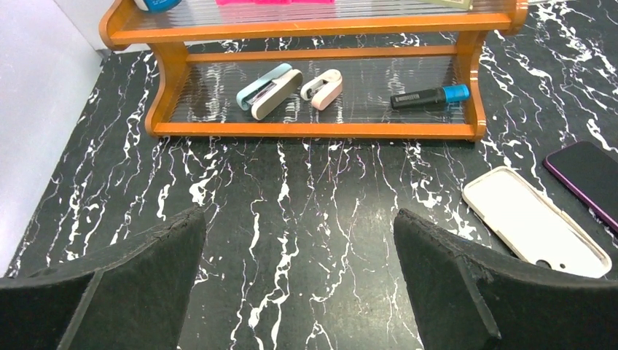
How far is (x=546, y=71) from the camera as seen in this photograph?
1.590 feet

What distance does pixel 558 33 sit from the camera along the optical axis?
0.52 metres

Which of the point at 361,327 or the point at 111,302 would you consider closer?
the point at 111,302

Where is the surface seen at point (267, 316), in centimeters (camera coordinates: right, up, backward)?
(-4.0, -15.5, -35.2)

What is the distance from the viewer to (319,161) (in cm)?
45.0

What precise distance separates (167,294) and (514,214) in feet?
1.31

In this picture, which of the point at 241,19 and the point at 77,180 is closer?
the point at 241,19

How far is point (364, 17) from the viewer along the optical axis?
358 mm

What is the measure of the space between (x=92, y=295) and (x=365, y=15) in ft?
1.25

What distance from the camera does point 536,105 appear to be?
1.487 feet

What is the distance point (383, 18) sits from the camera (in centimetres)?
34.9

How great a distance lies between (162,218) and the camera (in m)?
0.43

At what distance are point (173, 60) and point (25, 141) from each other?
0.883ft

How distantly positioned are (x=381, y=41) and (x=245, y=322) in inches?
19.90

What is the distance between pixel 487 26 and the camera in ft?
1.08

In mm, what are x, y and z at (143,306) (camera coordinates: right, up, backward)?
(-47, -38, -92)
